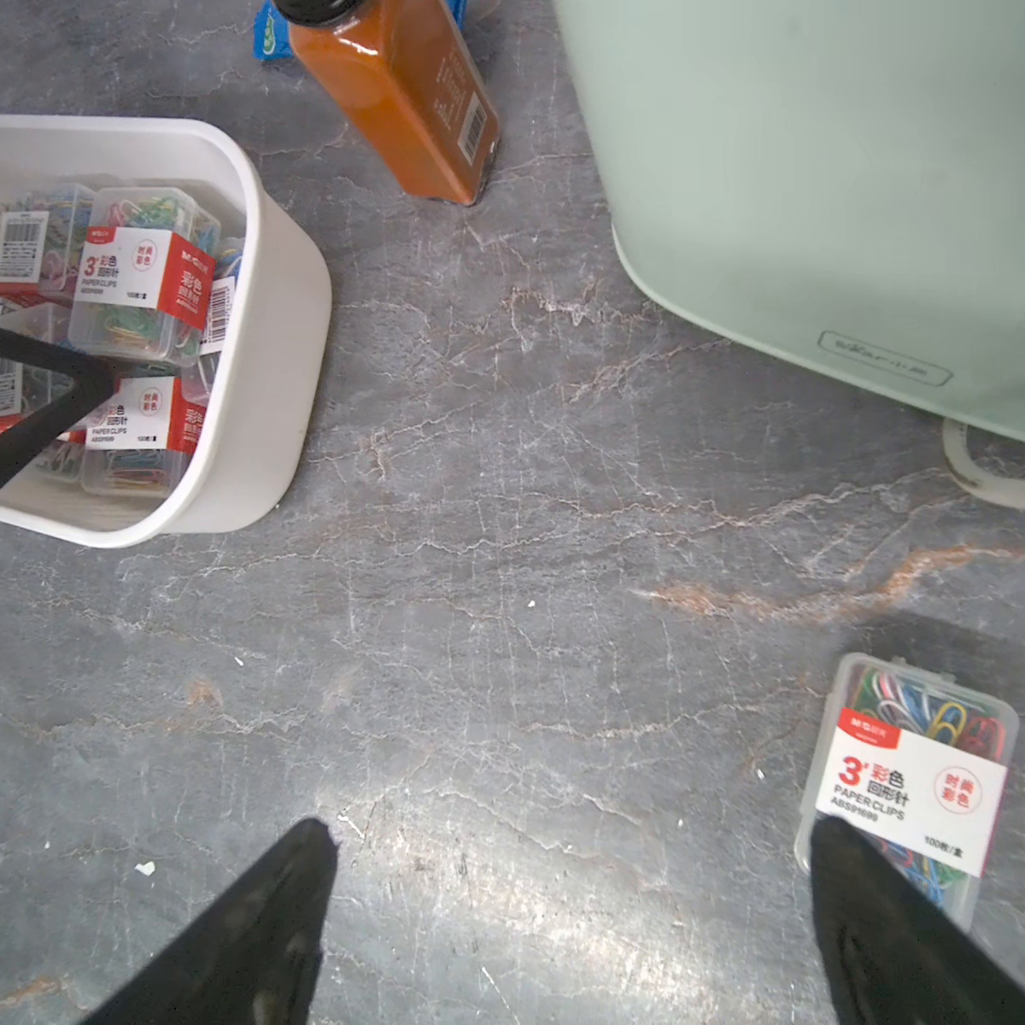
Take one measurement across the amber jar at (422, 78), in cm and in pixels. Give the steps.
True span ~ 5.3 cm
Endpoints: (346, 114), (469, 57)
Span in pixels = sqrt((469 - 346)**2 + (114 - 57)**2) = 136 px
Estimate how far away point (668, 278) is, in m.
0.204
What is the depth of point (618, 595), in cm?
23.4
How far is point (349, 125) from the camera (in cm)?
29.2
